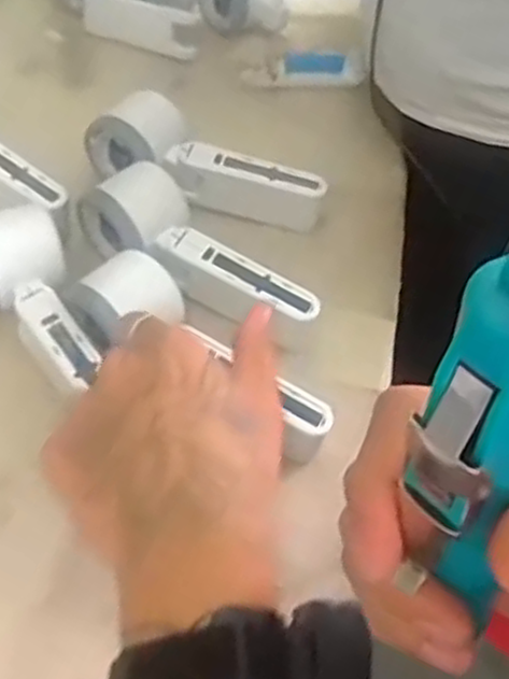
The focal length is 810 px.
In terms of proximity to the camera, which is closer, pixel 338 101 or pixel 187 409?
pixel 187 409

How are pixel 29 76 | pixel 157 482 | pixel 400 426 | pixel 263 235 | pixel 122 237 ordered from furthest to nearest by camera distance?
pixel 29 76, pixel 263 235, pixel 122 237, pixel 157 482, pixel 400 426

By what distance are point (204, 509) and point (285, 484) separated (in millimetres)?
136

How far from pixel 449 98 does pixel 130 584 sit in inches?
15.41

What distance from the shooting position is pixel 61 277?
47.8cm

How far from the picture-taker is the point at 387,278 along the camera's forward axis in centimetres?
54.6

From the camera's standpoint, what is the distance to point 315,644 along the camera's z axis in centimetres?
32.1

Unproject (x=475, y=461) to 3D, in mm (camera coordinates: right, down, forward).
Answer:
(49, 27, 184)

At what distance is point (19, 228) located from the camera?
48.2 centimetres

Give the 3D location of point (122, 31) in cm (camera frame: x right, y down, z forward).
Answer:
(-10.7, -24.9, 63.4)

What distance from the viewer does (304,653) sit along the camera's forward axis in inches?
12.50

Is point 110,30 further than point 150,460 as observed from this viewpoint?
Yes

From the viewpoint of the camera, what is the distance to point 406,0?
506 mm

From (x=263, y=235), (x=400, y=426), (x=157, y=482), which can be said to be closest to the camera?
(x=400, y=426)

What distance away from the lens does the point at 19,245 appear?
478mm

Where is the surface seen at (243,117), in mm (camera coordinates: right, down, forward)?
(-9, -176, 628)

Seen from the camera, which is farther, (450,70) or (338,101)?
(338,101)

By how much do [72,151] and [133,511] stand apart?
35.1 centimetres

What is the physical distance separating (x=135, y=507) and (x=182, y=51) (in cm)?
43.2

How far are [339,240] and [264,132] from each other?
12.1 centimetres

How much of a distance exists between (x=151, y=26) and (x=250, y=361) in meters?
0.368

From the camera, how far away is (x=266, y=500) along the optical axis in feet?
1.096

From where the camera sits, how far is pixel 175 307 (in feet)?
1.526
